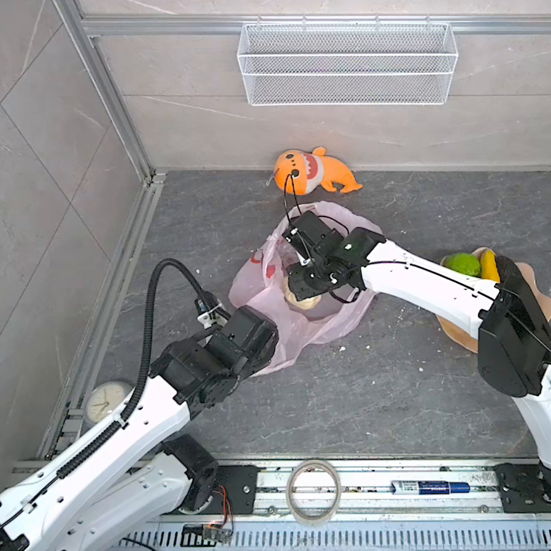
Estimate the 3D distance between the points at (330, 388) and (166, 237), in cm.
54.1
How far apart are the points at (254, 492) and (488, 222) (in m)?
0.776
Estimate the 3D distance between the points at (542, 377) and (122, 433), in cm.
49.6
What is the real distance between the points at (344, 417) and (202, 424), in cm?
26.1
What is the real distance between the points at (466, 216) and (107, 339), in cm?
87.4
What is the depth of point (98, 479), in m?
0.446
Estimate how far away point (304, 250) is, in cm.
70.4
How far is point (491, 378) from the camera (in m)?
0.564
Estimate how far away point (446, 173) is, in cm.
123.0
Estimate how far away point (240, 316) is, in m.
0.605
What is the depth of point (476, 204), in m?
1.163
